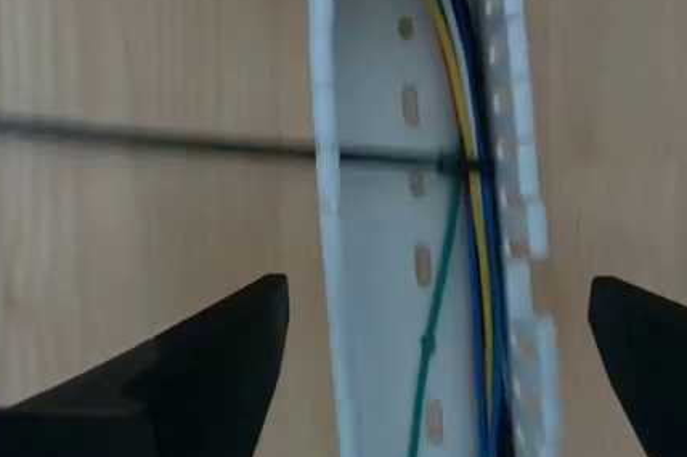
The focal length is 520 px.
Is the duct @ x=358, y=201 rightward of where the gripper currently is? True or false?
false
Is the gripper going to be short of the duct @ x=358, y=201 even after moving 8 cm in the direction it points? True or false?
false
